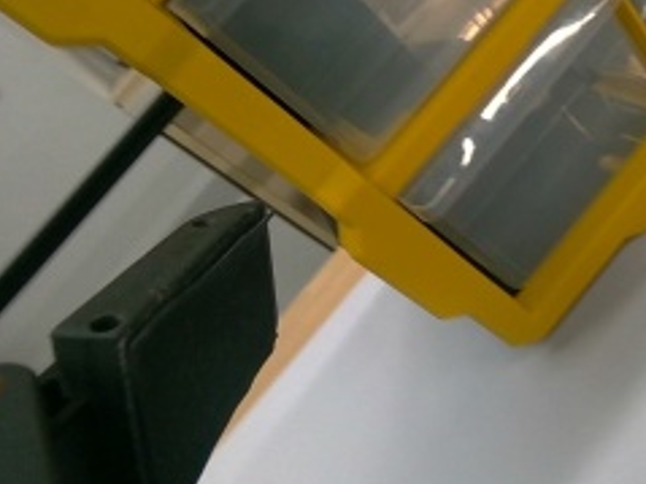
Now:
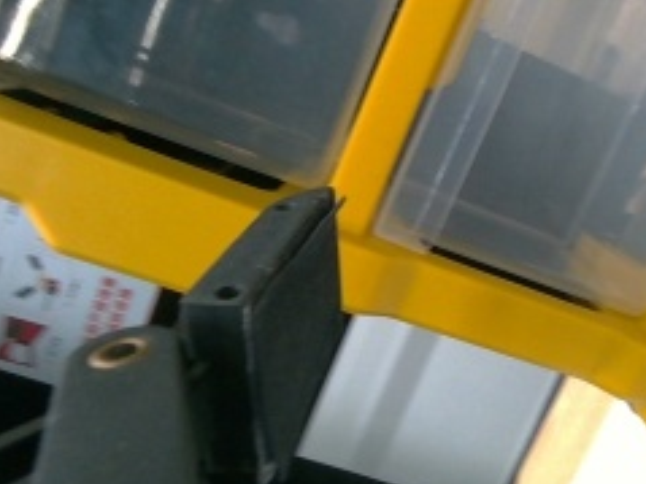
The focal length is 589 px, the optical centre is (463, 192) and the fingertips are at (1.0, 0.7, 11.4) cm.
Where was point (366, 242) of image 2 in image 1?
[160, 8]
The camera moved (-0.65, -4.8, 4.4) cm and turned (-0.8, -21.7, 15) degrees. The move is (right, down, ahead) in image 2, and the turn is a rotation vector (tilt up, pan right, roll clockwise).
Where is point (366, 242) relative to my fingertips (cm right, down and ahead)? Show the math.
Same point in image 1: (160, 8)
Lens distortion: small
Without the rotation = (160, 8) rotated by (0.8, 21.7, -15) degrees = (371, 69)
Parallax in y = 69 - 242 = -173 px
Pixels from centre = 69 - 192 = -123 px
Depth = (focal length * move down - pixels from centre * move ahead) / parallax = (589 * (-4.8) - (-123) * 4.4) / (-173) = (-2827.2 - (-541.2)) / (-173) = -2286 / (-173) = 13.2 cm
Right of the camera = (x - centre x) * depth / focal length = (366 - 463) * 13.2 / 589 = -2.2 cm
Down from the camera = (y - centre y) * depth / focal length = (242 - 192) * 13.2 / 589 = 1.1 cm
Offset = (right, down, depth) - fingertips = (-2.2, 1.1, 13.2) - (1.0, 0.7, 11.4) = (-3.2, 0.4, 1.8) cm
Would the fingertips close on that exact spot? no
